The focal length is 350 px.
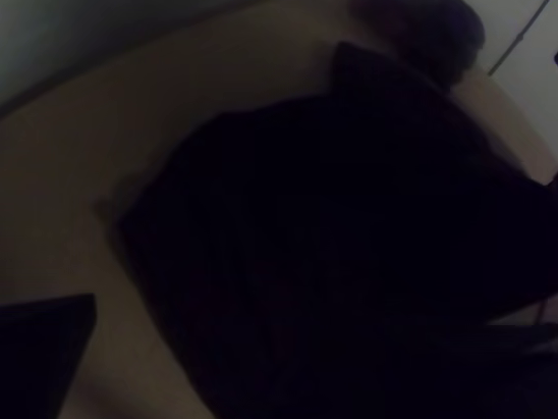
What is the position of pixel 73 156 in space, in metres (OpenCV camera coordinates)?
(-0.241, -0.066, 0.364)

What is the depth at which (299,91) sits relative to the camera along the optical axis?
1.667 feet

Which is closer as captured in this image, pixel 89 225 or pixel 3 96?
pixel 89 225

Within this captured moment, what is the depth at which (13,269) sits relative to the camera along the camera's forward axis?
28.9cm

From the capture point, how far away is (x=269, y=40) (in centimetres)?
54.7

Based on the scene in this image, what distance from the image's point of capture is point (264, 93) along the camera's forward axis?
0.486 m

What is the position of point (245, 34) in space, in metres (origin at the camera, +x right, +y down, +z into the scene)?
(-0.043, -0.294, 0.539)

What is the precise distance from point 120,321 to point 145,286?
0.044m

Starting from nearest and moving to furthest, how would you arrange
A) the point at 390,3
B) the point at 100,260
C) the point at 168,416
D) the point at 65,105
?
the point at 168,416 < the point at 100,260 < the point at 65,105 < the point at 390,3

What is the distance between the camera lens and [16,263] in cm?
29.3

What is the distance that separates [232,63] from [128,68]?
0.155m

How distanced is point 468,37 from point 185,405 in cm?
86.1

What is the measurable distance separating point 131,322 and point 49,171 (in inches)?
8.09

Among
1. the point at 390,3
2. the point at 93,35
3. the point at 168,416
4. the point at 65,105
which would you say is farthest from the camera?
the point at 390,3

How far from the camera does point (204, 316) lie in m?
0.327

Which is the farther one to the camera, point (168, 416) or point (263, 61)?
point (263, 61)

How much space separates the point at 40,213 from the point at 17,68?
308 mm

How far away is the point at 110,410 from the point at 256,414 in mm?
142

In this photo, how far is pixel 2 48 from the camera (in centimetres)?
37.5

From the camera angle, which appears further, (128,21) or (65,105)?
(128,21)

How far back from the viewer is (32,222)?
0.316 metres

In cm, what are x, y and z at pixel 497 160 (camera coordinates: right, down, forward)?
(38.7, -8.3, 52.3)

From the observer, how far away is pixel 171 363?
306 mm
